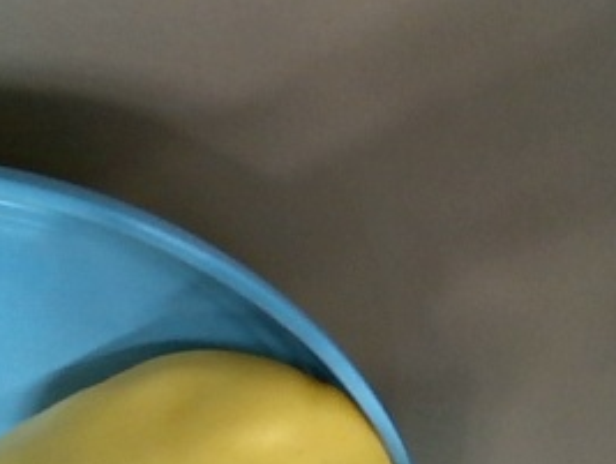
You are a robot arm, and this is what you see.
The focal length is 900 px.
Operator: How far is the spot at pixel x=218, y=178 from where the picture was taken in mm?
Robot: Depth: 172 mm.
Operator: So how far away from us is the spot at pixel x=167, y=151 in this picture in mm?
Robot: Close to 168 mm.
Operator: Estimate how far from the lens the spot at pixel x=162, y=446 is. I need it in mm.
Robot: Looks like 158 mm.
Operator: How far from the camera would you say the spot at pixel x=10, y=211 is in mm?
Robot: Approximately 164 mm.
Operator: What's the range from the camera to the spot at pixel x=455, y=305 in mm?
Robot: Somewhere near 189 mm.
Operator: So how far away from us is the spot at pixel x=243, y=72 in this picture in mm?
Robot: Maybe 160 mm.
